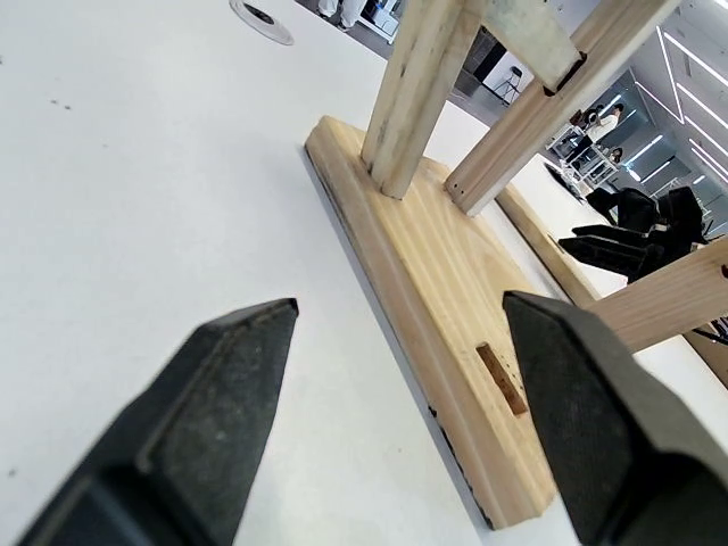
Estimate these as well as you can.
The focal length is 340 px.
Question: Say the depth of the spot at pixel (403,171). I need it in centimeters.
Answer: I'd say 21.3 cm.

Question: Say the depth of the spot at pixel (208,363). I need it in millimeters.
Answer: 60 mm from the camera.

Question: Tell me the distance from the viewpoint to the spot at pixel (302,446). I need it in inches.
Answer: Close to 4.9 in.

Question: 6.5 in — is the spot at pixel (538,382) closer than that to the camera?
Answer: yes

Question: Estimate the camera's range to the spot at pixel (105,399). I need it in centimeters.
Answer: 10.0 cm, roughly.

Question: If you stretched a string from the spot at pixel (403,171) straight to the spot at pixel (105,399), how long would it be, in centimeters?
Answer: Roughly 18.1 cm in a straight line.

